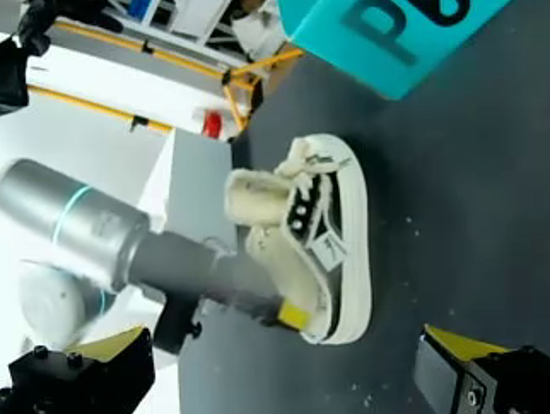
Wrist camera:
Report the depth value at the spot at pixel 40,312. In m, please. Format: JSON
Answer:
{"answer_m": 0.318}
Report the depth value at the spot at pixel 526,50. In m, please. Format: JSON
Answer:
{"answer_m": 0.249}
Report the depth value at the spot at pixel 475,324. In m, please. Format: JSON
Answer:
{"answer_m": 0.253}
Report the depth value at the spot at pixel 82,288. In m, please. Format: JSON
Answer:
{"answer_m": 0.351}
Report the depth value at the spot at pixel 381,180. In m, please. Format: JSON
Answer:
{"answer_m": 0.391}
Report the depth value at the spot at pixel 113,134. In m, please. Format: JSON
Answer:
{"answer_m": 2.125}
